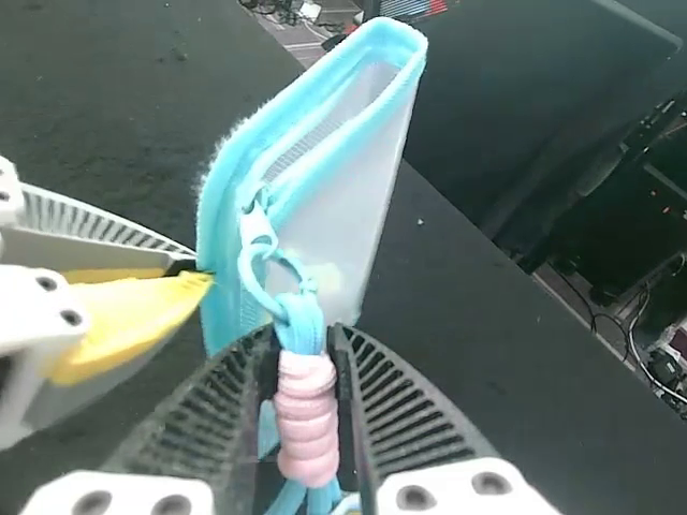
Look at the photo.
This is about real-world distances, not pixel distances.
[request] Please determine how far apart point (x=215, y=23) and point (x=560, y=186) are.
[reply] 61.6 cm
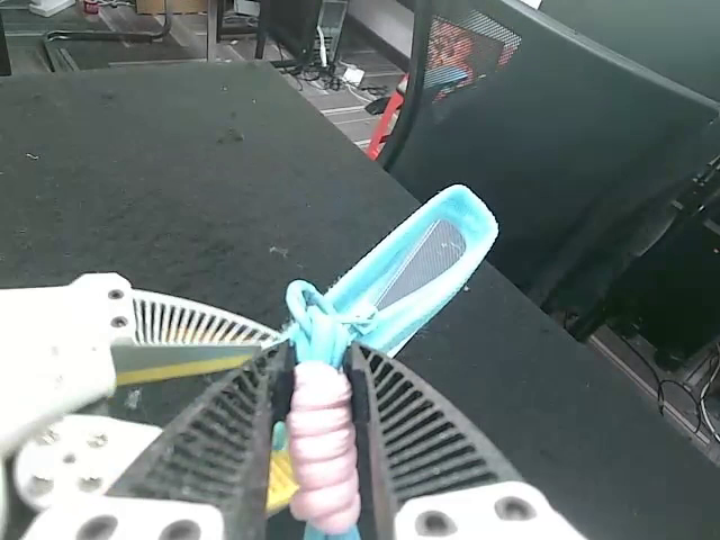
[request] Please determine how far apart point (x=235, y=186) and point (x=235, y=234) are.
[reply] 6.8 cm
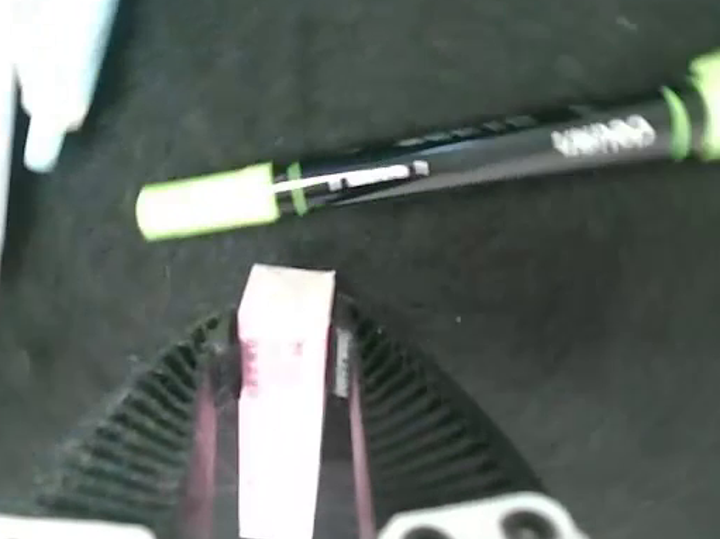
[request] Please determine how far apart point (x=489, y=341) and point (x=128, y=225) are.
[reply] 8.0 cm
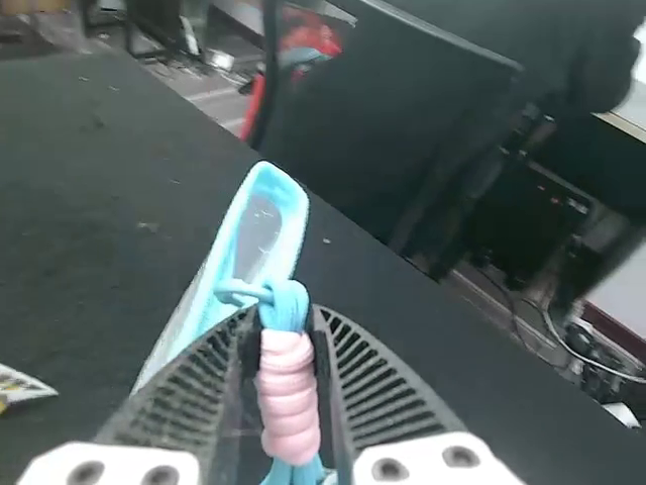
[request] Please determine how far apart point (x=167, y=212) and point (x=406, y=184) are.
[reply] 51.7 cm
